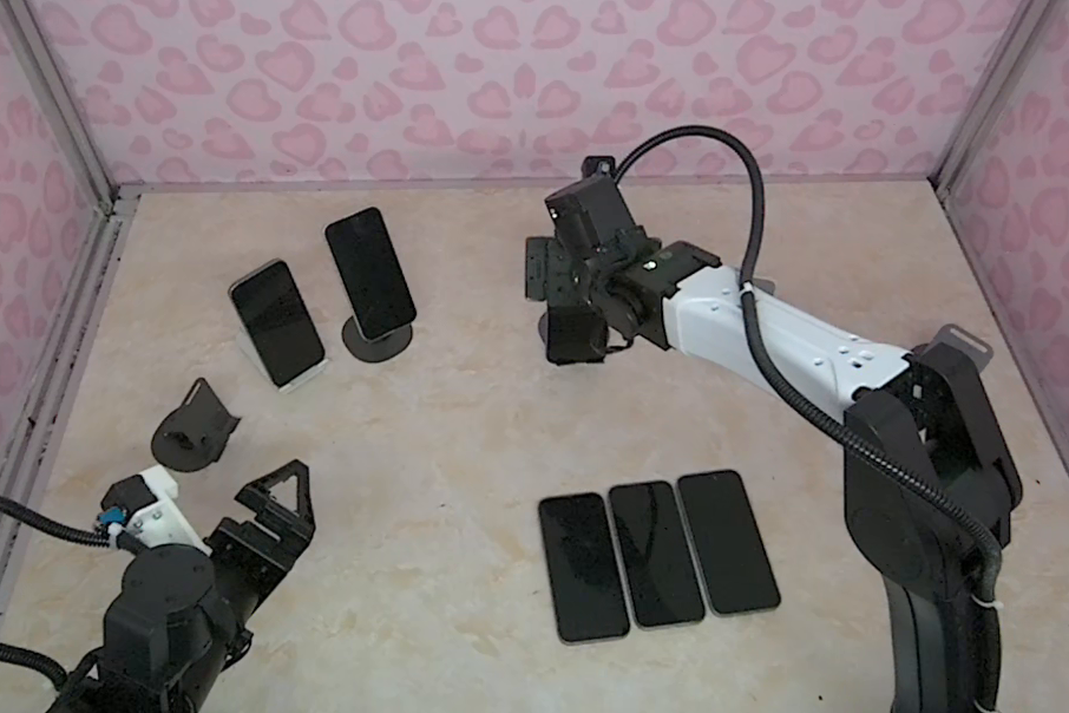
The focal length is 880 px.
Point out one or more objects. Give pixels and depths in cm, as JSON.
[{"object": "dark round front phone stand", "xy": [194, 437], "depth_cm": 92.2}, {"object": "silver smartphone on round stand", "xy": [372, 276], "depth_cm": 98.7}, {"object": "dark round stand", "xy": [372, 348], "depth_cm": 105.0}]
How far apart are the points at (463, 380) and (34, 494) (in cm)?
48.4
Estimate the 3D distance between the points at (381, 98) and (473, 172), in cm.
17.6
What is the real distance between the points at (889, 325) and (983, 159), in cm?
30.6
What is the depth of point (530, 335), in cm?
107.1
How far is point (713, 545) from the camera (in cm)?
89.9
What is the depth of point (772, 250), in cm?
118.5
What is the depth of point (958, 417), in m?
0.536
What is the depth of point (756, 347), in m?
0.578
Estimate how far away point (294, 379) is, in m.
1.013
